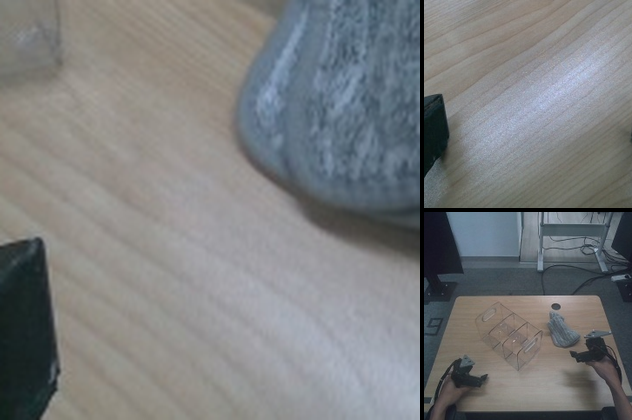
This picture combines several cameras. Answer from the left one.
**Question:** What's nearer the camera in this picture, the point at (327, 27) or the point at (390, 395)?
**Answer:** point at (390, 395)

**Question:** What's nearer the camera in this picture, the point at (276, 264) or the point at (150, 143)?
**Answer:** point at (276, 264)

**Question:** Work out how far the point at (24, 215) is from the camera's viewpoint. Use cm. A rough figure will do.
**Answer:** 21

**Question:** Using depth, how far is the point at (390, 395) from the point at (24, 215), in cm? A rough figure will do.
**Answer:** 13

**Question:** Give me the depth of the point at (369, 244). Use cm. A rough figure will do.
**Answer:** 19

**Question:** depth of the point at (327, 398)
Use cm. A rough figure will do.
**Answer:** 17

